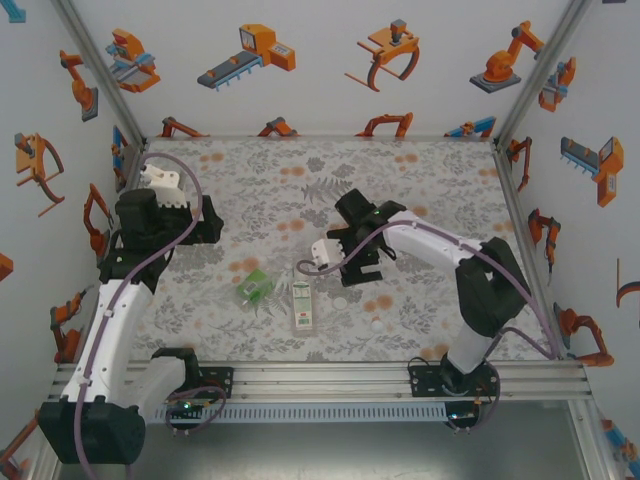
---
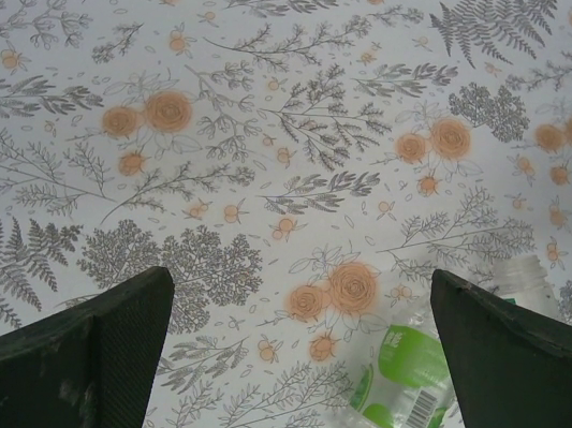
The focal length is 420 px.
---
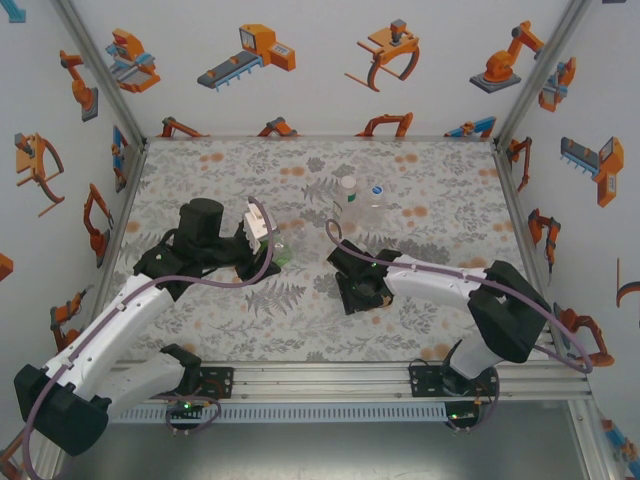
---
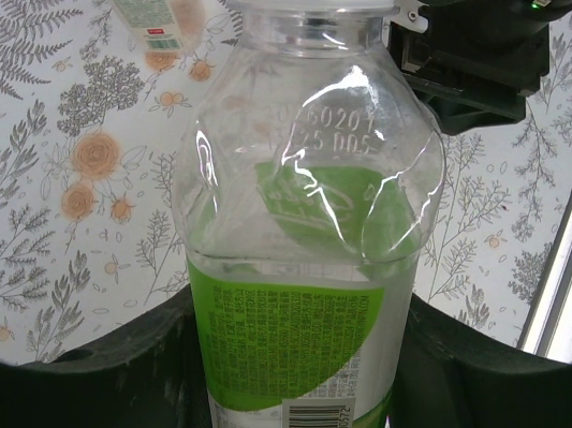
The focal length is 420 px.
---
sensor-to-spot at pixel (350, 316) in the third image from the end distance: 35 cm
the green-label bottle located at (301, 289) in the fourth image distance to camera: 8 cm
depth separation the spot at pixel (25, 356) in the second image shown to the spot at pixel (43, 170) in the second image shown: 28 cm
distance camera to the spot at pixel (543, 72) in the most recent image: 25 cm
